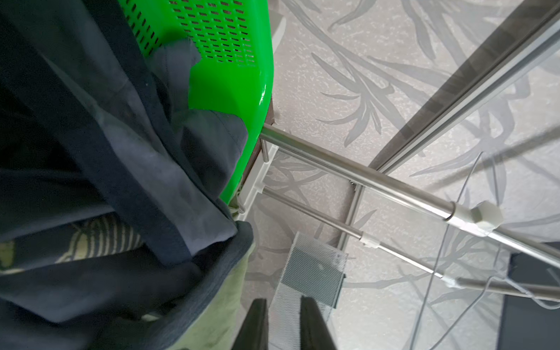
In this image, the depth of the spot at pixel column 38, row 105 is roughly 0.10 m.
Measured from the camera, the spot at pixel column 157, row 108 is 0.16 m away.
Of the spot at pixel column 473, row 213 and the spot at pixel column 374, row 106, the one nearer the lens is the spot at pixel column 473, row 213.
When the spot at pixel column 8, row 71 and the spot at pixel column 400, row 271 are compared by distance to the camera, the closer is the spot at pixel column 8, row 71.
